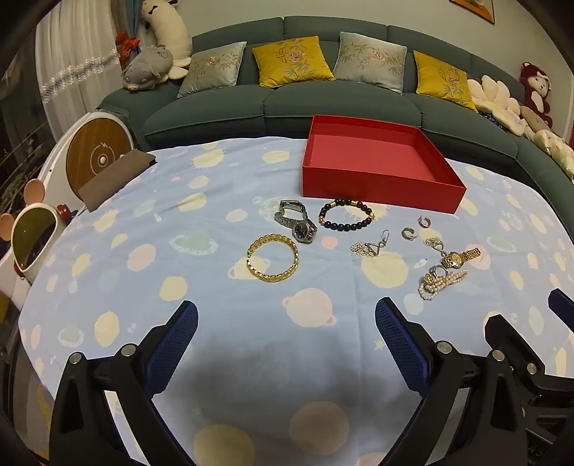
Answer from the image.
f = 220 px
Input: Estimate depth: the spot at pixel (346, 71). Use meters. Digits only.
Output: 0.968
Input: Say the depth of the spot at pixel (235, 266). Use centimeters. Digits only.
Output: 23.6
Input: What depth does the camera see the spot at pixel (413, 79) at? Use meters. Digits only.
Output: 0.933
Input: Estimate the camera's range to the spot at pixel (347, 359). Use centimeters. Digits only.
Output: 16.3
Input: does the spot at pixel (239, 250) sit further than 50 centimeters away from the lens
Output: no
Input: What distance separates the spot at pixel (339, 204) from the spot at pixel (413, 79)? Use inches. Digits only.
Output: 52.9
